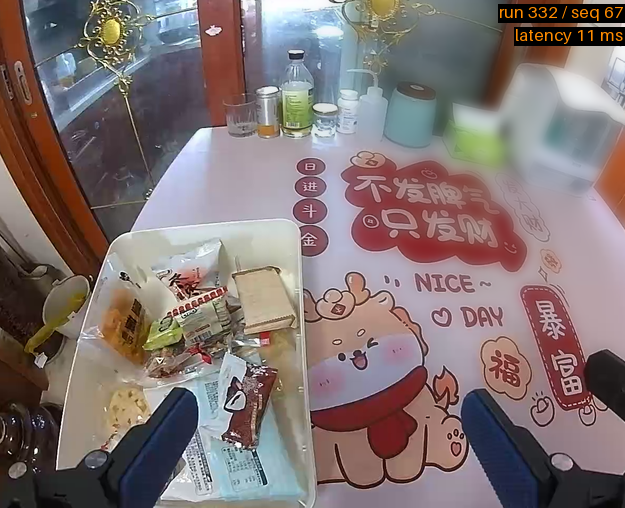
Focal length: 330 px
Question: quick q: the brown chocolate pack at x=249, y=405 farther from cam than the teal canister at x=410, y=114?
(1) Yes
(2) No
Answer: 2

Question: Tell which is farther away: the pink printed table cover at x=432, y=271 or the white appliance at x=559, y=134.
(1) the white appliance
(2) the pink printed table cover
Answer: 1

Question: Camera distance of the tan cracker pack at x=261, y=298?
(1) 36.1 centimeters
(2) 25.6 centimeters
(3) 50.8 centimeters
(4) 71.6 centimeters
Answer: 1

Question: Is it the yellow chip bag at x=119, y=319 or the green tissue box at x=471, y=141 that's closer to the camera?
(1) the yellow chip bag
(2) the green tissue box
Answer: 1

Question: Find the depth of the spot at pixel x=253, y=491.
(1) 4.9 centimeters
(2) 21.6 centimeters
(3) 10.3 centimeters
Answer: 2

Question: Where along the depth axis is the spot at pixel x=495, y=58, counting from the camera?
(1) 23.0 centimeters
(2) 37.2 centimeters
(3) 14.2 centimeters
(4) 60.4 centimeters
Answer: 4

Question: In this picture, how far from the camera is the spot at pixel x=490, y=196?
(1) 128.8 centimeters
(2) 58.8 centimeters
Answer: 2

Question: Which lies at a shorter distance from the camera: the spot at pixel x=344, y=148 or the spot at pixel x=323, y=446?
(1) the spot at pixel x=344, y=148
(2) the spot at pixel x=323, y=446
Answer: 2

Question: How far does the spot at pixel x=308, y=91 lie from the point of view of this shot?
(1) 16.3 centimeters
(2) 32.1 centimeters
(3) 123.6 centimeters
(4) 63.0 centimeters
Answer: 4

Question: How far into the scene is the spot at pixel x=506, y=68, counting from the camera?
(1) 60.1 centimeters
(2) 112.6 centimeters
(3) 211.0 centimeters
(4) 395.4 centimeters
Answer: 1

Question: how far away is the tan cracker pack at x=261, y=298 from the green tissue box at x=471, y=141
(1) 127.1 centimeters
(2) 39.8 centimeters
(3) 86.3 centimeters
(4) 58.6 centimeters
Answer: 4

